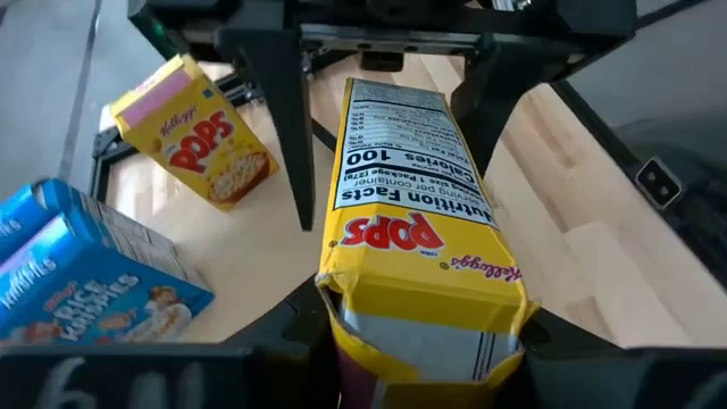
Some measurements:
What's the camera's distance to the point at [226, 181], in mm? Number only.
335
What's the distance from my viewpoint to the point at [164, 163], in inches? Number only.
11.4
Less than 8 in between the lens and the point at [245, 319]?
No.
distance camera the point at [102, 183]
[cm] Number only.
65.7
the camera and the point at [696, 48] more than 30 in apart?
Yes.
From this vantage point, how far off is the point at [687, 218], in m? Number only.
0.373
